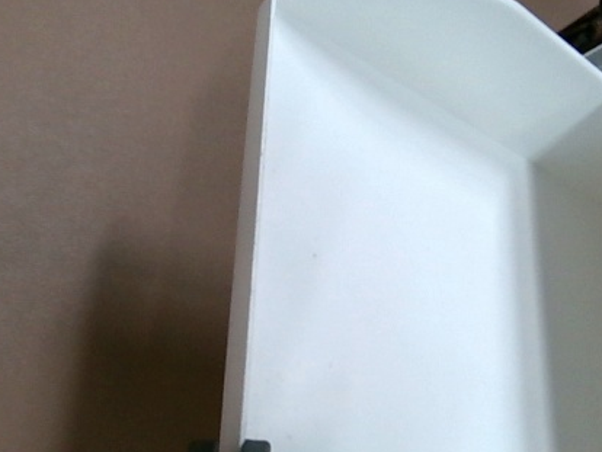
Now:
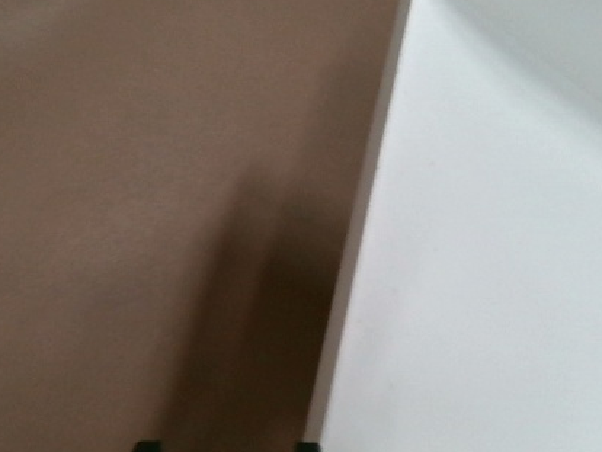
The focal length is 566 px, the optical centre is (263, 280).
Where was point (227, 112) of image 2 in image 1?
[7, 102]
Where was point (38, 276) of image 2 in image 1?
out of view
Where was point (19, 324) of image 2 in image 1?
out of view
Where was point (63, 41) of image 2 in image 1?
out of view
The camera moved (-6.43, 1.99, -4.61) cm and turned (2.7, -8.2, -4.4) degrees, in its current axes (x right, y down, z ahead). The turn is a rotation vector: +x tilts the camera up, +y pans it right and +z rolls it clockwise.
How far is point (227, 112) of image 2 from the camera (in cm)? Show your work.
Match in image 1: (7, 102)
Lens distortion: small
Without the rotation = (7, 102) rotated by (-2.7, 8.2, 4.4) degrees = (114, 124)
Shift in x = 114 − 227 = -113 px
Pixels from centre = 114 − 263 = -149 px
Depth = (focal length × move right − pixels from centre × move ahead) ÷ shift = (566 × (-6.43) − (-149) × (-4.61)) ÷ (-113) = (-3639.38 − 686.89) ÷ (-113) = -4326.27 ÷ (-113) = 38.3 cm
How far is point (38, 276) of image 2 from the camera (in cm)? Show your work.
Match in image 1: out of view, so can't triangulate
Estimated depth ≈ 29.6 cm
